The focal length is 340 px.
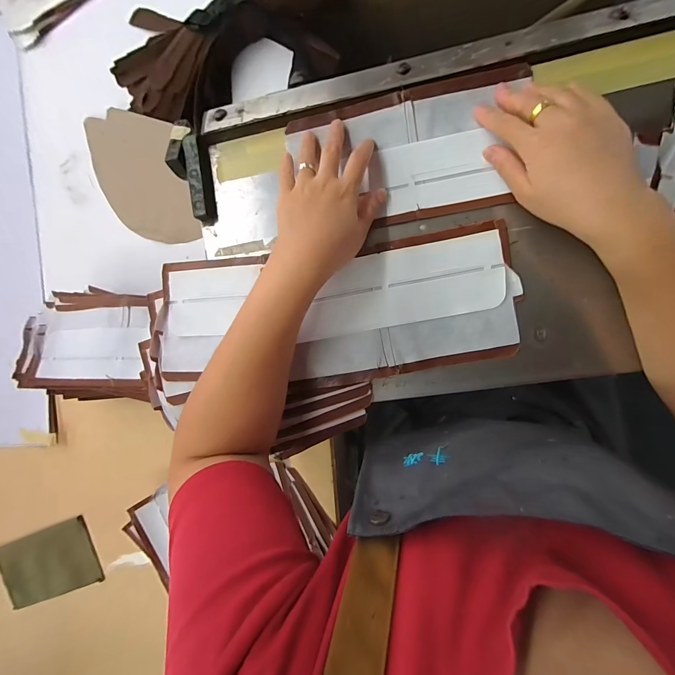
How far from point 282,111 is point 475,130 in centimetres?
18.0

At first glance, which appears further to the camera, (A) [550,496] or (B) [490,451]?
(B) [490,451]

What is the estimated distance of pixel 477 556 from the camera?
0.194 meters

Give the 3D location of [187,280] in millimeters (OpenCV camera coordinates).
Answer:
(-162, -62, 362)

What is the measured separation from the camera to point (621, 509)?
185 millimetres

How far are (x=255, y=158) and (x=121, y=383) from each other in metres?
0.307

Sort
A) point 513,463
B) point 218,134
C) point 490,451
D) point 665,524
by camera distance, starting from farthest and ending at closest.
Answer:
point 218,134, point 490,451, point 513,463, point 665,524

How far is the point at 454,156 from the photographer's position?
309 mm

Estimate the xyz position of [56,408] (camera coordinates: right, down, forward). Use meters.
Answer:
(-0.466, 0.117, 0.558)

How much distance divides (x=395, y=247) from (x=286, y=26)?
0.365 m

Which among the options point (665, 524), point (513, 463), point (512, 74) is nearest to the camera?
point (665, 524)

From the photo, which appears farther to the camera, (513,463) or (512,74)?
(512,74)

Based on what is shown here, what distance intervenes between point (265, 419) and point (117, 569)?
0.479 meters

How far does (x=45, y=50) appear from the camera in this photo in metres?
0.514

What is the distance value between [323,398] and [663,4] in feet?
1.460

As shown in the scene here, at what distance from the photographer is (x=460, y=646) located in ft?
0.531

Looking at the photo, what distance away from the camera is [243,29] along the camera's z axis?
42.5cm

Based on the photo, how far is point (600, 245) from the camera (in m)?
0.252

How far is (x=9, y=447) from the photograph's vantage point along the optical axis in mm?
563

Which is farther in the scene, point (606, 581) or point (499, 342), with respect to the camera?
point (499, 342)

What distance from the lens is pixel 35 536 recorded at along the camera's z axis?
1.843 ft

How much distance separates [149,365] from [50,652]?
0.591 m

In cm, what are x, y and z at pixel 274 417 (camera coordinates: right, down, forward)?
(-5.9, 7.6, 31.7)
